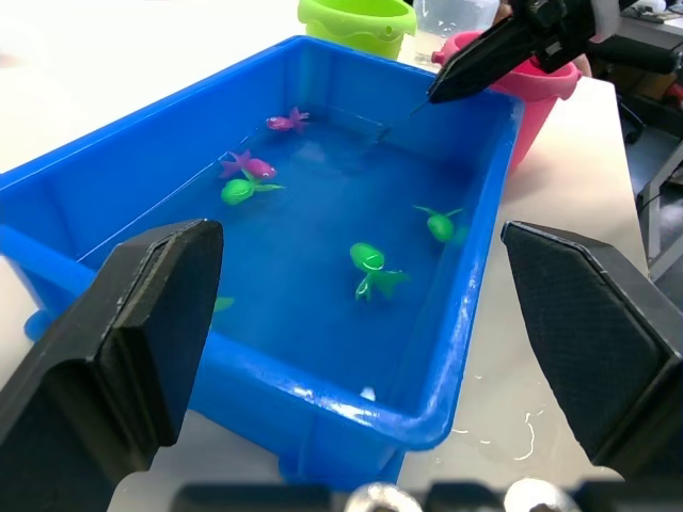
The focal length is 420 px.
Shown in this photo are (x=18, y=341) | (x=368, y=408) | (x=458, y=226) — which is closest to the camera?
(x=368, y=408)

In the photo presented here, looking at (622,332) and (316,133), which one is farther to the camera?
(316,133)

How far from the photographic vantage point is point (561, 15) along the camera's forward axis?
235 mm

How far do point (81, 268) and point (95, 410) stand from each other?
9.9cm

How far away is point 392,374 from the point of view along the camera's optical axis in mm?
198

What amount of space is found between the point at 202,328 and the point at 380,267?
0.530 feet

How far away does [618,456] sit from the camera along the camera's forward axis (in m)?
0.064

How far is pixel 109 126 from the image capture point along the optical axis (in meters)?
0.203

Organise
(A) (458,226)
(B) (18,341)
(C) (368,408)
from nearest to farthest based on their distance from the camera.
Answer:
(C) (368,408), (B) (18,341), (A) (458,226)

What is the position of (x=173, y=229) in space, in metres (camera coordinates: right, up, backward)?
(-0.031, 0.005, -0.079)

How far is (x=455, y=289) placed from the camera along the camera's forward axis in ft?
0.523

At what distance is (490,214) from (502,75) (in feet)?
0.404

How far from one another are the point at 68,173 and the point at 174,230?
144mm

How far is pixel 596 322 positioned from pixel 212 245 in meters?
0.075

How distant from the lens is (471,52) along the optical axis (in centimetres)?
25.9

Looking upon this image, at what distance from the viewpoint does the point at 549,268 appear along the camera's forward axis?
0.080 m

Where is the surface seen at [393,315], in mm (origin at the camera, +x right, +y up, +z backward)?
(28, -30, -219)

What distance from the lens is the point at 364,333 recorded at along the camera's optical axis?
0.210 m

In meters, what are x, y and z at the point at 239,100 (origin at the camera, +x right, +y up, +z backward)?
(-0.067, 0.106, -0.282)

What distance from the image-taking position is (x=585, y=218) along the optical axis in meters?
0.352

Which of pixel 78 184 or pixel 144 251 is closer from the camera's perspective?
pixel 144 251

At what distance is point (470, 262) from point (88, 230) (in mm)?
182

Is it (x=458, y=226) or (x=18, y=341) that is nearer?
(x=18, y=341)
